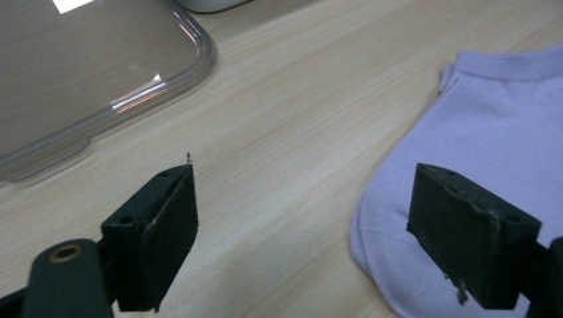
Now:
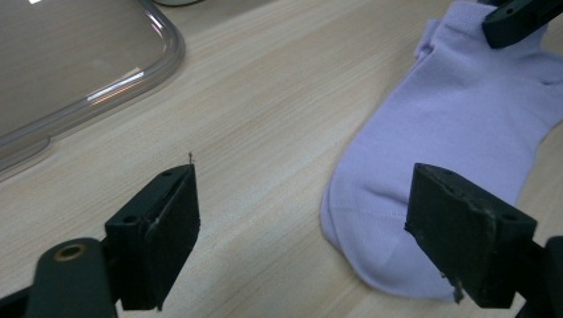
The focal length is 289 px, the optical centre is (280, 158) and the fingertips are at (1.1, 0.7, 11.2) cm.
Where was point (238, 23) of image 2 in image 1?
[268, 29]
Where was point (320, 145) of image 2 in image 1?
[352, 149]
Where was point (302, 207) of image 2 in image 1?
[333, 211]
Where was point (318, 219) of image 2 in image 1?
[349, 224]
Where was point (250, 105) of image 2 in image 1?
[280, 109]
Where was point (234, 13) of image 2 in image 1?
[264, 19]
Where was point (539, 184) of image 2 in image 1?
out of view
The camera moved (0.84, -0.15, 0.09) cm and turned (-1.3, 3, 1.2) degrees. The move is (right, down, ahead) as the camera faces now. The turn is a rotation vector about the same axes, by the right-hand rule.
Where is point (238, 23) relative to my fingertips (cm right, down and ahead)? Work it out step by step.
In image 1: (268, 29)
Lens distortion: small
With the camera's turn undone = (268, 29) rotated by (1.3, -3, -1.2) degrees = (250, 21)
Parallax in x = 250 - 238 = 12 px
Pixels from centre = 250 - 280 = -30 px
Depth = (focal length * move right - pixels from centre * move ahead) / parallax = (289 * 0.84 - (-30) * 0.09) / 12 = (242.76 - (-2.7)) / 12 = 245.46 / 12 = 20.5 cm
Right of the camera = (x - centre x) * depth / focal length = (238 - 280) * 20.5 / 289 = -3.0 cm
Down from the camera = (y - centre y) * depth / focal length = (23 - 158) * 20.5 / 289 = -9.6 cm
Offset = (right, down, depth) - fingertips = (-3.0, -9.6, 20.5) - (1.1, 0.7, 11.2) = (-4.1, -10.3, 9.3) cm
Between the fingers? no
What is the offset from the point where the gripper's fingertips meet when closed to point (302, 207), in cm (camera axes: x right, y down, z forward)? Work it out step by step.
In image 1: (333, 211)
Lens distortion: small
With the camera's turn undone = (333, 211) rotated by (1.3, -3, -1.2) degrees = (318, 203)
Parallax in x = 318 - 302 = 16 px
Pixels from centre = 318 - 280 = 38 px
Depth = (focal length * move right - pixels from centre * move ahead) / parallax = (289 * 0.84 - 38 * 0.09) / 16 = (242.76 - 3.42) / 16 = 239.34 / 16 = 15.0 cm
Right of the camera = (x - centre x) * depth / focal length = (302 - 280) * 15.0 / 289 = 1.1 cm
Down from the camera = (y - centre y) * depth / focal length = (207 - 158) * 15.0 / 289 = 2.5 cm
Offset = (right, down, depth) - fingertips = (1.1, 2.5, 15.0) - (1.1, 0.7, 11.2) = (0.0, 1.8, 3.8) cm
Between the fingers? no
